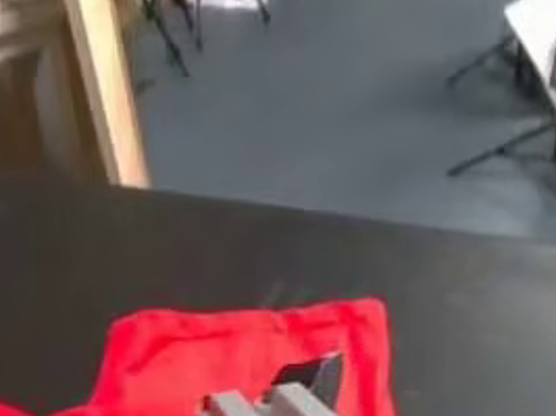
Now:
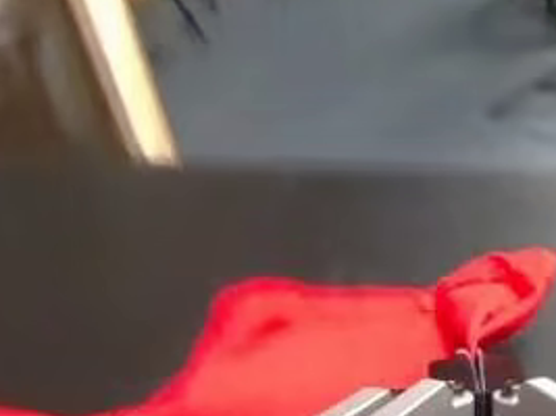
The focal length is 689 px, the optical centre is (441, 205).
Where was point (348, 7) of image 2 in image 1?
[328, 57]
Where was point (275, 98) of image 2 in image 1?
[247, 136]
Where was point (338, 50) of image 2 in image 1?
[313, 97]
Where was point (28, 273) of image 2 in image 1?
[36, 261]
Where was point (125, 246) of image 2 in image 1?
[114, 249]
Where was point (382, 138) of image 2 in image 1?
[344, 185]
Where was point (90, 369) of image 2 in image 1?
[83, 333]
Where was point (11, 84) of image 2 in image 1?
[2, 99]
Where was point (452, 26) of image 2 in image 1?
[425, 86]
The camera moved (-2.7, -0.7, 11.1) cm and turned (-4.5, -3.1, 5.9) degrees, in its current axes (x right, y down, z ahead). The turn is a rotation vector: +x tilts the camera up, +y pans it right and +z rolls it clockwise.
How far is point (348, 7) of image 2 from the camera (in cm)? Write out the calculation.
Same point in image 1: (328, 57)
Lens distortion: small
Without the rotation = (328, 57) rotated by (4.5, 3.1, -5.9) degrees = (347, 12)
Shift in y = 12 - 7 = 5 px, too small to triangulate
Depth ≈ 344.9 cm
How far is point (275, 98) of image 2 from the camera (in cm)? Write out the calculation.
Same point in image 1: (247, 136)
Lens distortion: small
Without the rotation = (247, 136) rotated by (4.5, 3.1, -5.9) degrees = (276, 101)
Shift in y = 101 - 98 = 3 px, too small to triangulate
Depth ≈ 256.6 cm
